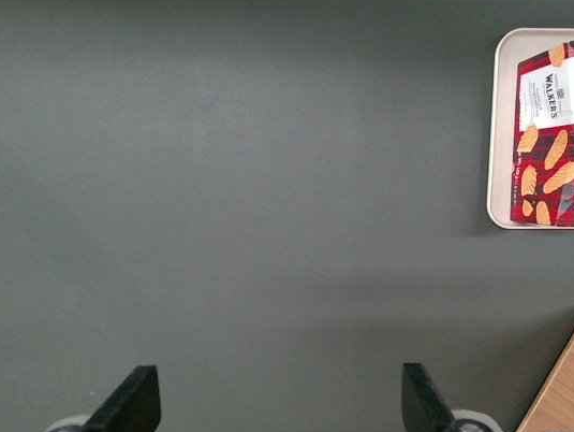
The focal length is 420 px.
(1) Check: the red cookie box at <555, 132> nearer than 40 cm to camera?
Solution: no
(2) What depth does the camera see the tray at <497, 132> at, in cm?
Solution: roughly 55.9 cm
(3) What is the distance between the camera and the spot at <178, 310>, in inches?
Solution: roughly 23.7 in
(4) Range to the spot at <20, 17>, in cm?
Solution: roughly 57.0 cm
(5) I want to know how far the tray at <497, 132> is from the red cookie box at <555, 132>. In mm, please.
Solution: roughly 78 mm
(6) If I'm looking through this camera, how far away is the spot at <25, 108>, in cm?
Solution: roughly 58.2 cm
